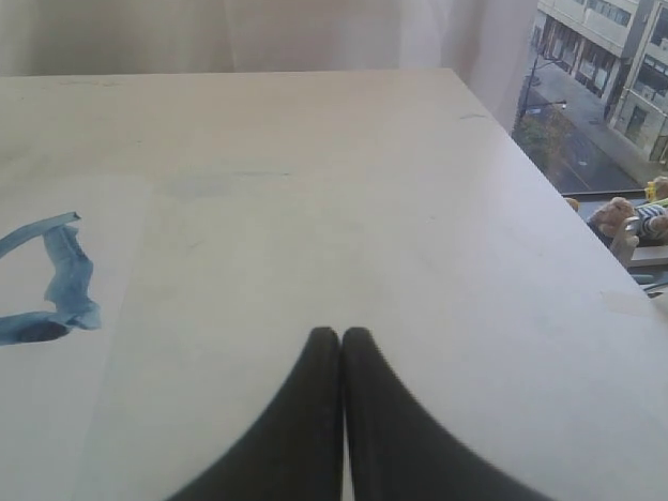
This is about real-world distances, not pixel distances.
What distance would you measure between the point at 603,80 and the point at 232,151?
101.97 inches

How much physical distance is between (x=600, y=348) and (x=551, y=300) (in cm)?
4.4

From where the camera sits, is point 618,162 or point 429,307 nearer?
point 429,307

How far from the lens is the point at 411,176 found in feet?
1.606

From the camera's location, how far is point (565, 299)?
0.362m

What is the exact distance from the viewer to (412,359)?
317 mm

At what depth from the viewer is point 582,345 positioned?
0.330m

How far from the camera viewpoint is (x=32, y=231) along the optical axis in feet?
1.327

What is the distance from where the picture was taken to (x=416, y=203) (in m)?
0.452

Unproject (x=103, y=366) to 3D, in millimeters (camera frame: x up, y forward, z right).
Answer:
(-66, 307, -132)

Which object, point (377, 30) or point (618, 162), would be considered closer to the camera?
point (377, 30)

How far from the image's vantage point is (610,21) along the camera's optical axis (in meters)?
2.469

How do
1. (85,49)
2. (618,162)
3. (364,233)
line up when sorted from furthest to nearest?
(618,162) → (85,49) → (364,233)

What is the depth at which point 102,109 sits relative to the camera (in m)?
0.585

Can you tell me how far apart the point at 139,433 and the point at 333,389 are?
0.218 meters

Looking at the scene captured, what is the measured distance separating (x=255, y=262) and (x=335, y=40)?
48.0 cm

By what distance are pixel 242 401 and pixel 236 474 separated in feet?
0.763

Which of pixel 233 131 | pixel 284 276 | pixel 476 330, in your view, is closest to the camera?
pixel 476 330

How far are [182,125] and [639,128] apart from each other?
2.457 m

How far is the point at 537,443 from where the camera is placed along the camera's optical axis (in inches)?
10.89

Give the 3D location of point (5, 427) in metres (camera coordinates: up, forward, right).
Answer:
(-0.090, 0.274, -0.167)

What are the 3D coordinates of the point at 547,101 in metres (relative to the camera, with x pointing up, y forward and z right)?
(0.783, 2.755, 1.117)

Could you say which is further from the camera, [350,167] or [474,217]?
[350,167]
